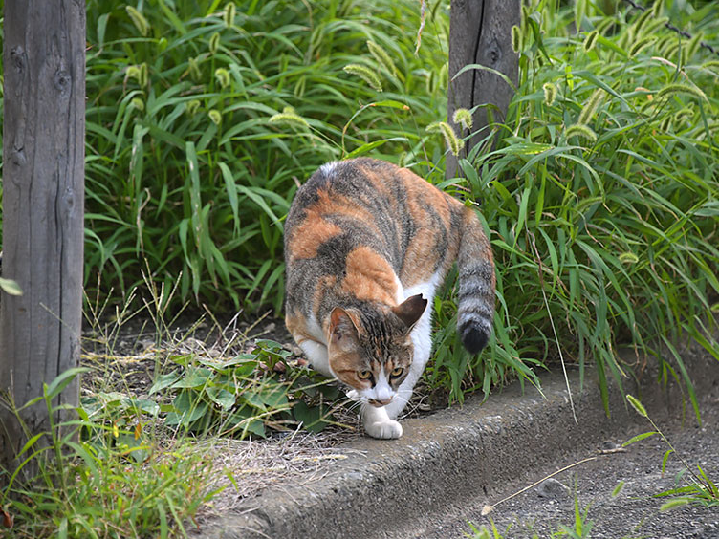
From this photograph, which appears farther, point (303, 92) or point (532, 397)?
point (303, 92)

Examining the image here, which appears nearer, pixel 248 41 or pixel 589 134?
pixel 589 134

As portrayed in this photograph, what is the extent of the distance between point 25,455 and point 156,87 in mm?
4743

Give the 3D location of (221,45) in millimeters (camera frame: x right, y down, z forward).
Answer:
(-776, -1260, 10191)

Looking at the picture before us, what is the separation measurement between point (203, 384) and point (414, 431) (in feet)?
2.86

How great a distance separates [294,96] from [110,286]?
1450 millimetres

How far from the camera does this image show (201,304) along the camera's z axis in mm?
9567

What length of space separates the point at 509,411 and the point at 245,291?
9.45 ft

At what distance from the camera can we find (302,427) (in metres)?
6.93

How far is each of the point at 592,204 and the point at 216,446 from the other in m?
2.51

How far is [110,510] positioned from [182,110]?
4453 mm

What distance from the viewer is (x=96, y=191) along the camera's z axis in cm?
966

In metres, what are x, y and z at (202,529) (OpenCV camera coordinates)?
(-0.47, 0.78, 5.41)

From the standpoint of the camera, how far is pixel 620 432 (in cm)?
848

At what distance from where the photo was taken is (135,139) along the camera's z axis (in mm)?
9110

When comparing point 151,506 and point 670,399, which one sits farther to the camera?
point 670,399

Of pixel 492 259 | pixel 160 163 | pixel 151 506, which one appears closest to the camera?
pixel 151 506

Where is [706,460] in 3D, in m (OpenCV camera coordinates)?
(1.51, 0.83, 7.86)

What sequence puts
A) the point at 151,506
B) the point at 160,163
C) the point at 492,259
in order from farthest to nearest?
1. the point at 160,163
2. the point at 492,259
3. the point at 151,506

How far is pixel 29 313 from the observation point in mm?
5311

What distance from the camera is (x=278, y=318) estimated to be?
9.83 m

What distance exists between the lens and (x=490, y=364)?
7.58 metres

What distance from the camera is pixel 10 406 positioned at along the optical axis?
17.7 ft
